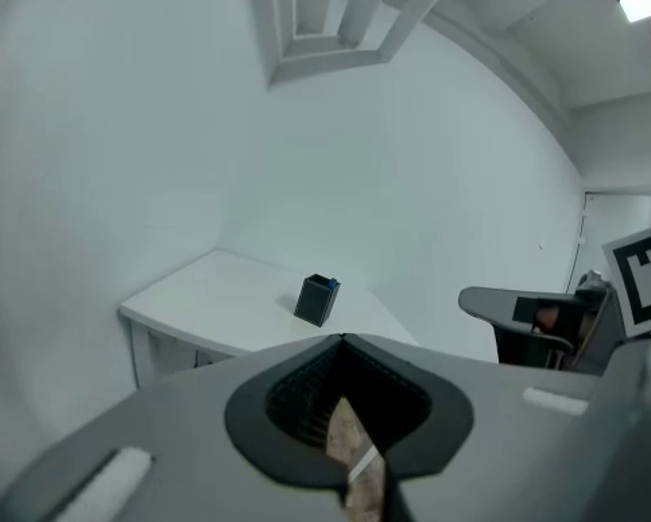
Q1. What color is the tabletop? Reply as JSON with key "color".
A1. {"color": "white"}

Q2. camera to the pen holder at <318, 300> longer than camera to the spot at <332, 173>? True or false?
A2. False.

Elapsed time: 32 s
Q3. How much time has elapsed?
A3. The elapsed time is 32 seconds.

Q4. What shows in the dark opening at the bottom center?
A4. A brown piece with a white stripe

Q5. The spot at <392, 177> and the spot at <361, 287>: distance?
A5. 23.3 inches.

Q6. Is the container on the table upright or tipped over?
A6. The container is standing upright.

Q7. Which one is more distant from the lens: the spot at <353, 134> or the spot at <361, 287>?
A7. The spot at <361, 287>.

